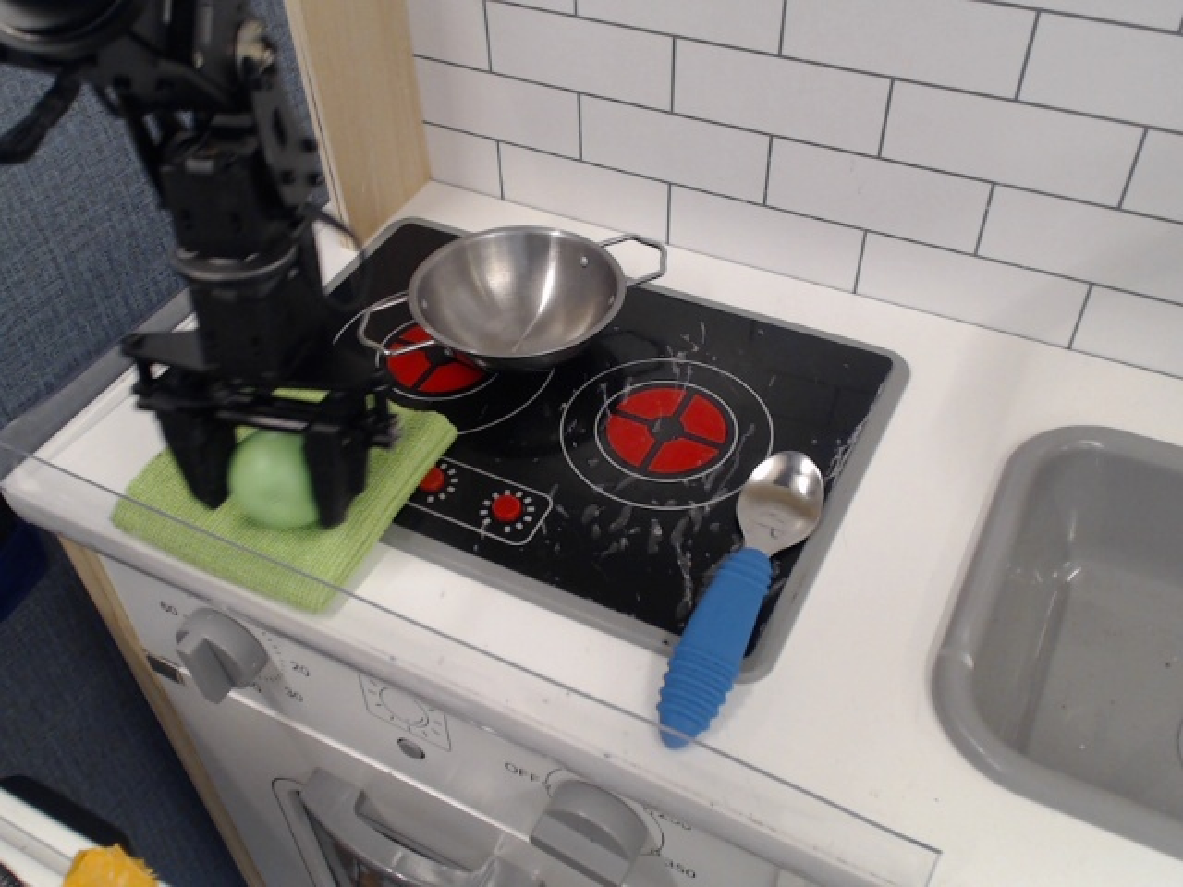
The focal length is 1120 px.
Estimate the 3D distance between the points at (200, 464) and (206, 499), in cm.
1.8
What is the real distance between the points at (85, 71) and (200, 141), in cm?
6.4
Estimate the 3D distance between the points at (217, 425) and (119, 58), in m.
0.18
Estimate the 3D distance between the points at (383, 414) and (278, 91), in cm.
11.5
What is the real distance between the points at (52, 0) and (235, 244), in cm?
11.9
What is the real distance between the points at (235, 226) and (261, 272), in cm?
1.6
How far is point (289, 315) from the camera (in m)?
0.39
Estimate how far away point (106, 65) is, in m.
0.29
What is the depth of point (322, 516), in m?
0.42
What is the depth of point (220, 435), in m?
0.43
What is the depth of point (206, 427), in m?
0.42
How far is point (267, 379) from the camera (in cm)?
39.1
